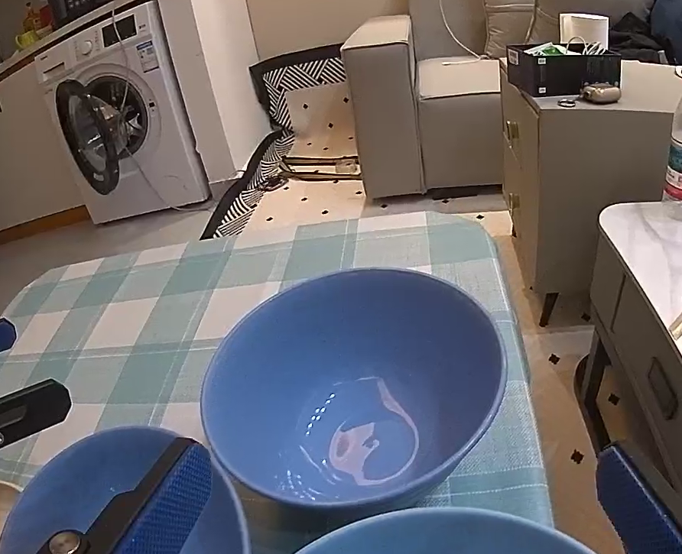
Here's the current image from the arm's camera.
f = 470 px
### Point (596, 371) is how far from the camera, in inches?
about 27.0 inches

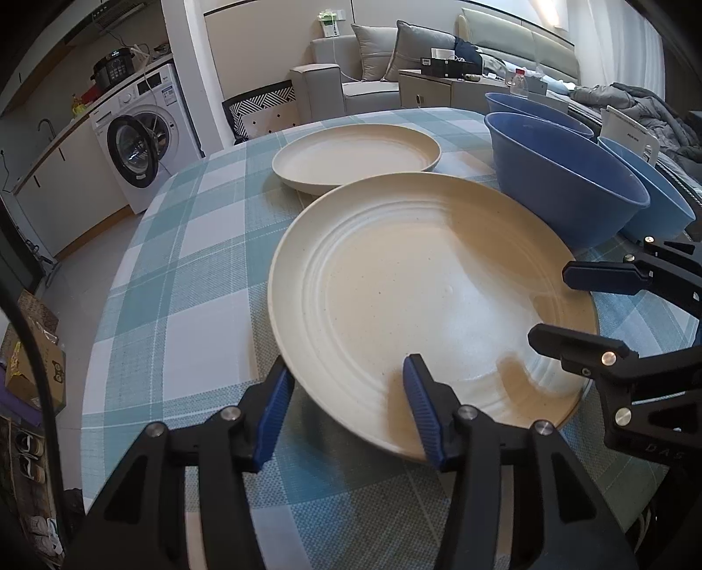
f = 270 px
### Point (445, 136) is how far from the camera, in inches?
about 14.3 inches

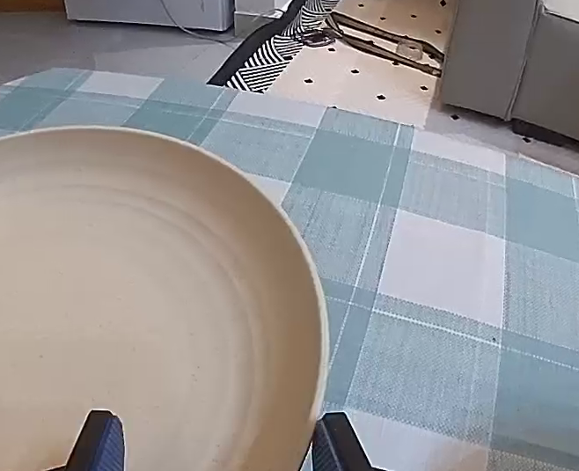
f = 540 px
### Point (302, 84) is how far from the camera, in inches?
about 54.9 inches

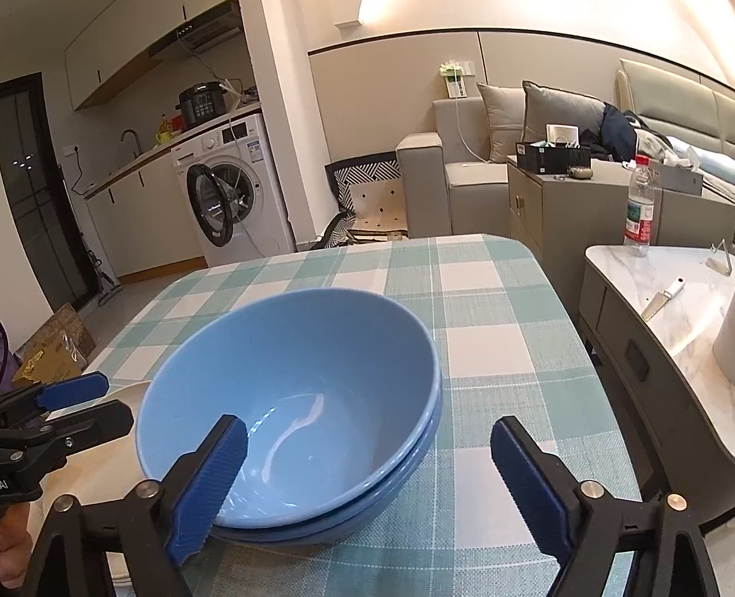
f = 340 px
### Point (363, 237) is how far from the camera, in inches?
about 74.9 inches

